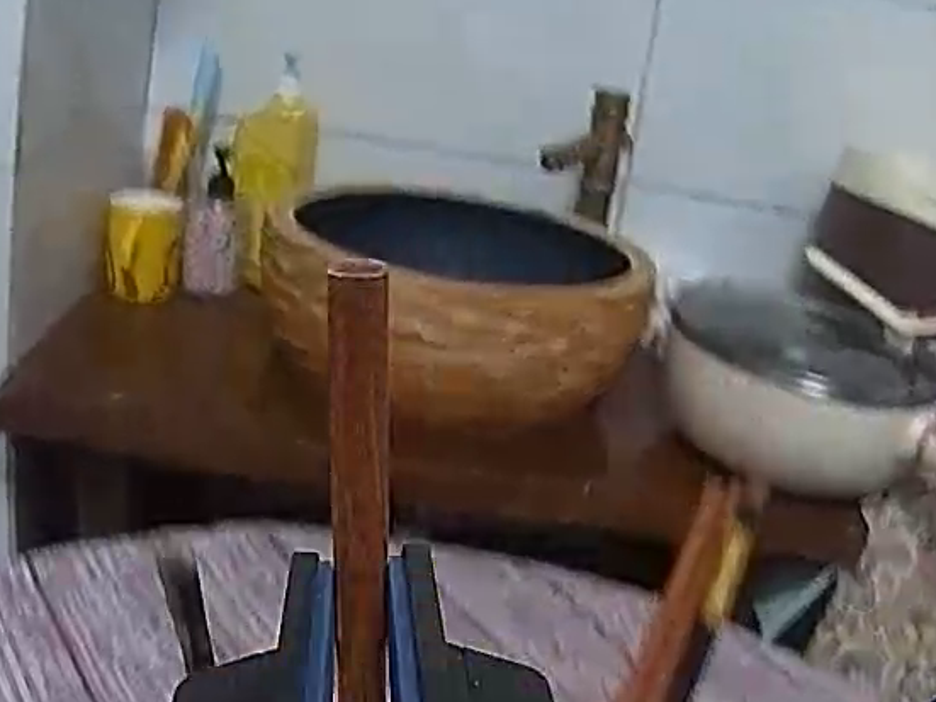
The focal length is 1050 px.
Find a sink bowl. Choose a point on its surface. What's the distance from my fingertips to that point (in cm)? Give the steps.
Where the fingertips would meet: pixel (356, 583), depth ≈ 13.1 cm
Sink bowl: pixel (520, 317), depth ≈ 84.2 cm
Ahead = object depth − fingertip depth = 84.2 − 13.1 = 71.1 cm
Right of the fingertips ≈ 13.2 cm
Down from the fingertips ≈ -3.1 cm
Distance = √(ahead² + right² + down²) = √(71.1² + 13.2² + (-3.1)²) = 72.4 cm
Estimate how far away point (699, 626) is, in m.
0.31
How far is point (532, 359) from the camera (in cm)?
86.0
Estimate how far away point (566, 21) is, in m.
1.17
